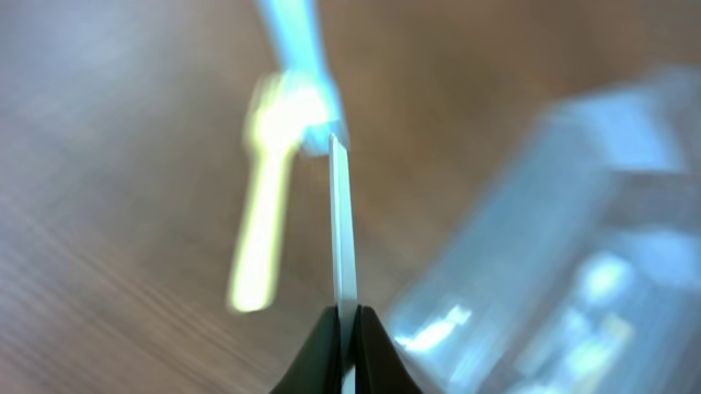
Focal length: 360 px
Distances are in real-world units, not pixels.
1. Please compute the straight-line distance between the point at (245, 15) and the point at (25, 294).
roughly 207 mm
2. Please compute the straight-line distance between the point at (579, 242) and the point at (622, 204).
roughly 61 mm
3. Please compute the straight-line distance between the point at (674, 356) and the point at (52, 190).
roughly 577 mm
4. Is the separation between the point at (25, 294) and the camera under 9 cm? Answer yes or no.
No
